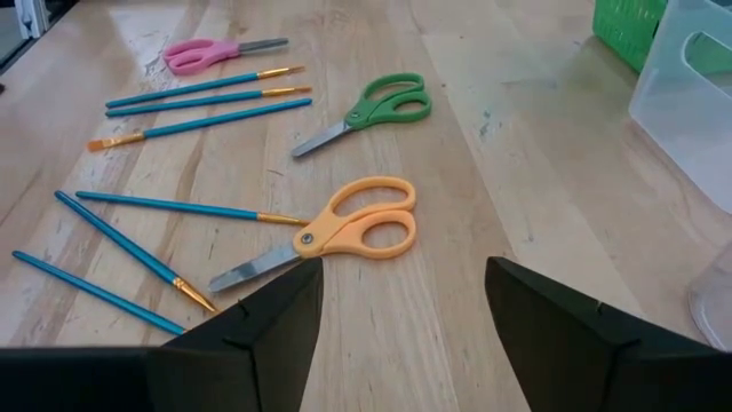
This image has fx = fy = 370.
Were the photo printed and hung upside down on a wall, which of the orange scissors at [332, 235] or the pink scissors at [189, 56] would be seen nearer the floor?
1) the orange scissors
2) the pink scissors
2
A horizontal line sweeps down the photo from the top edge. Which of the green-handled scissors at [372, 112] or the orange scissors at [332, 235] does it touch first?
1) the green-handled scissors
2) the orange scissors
1
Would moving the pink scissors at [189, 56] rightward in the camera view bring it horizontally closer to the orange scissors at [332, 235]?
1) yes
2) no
1
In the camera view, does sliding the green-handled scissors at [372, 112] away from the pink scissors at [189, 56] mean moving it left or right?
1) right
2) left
1
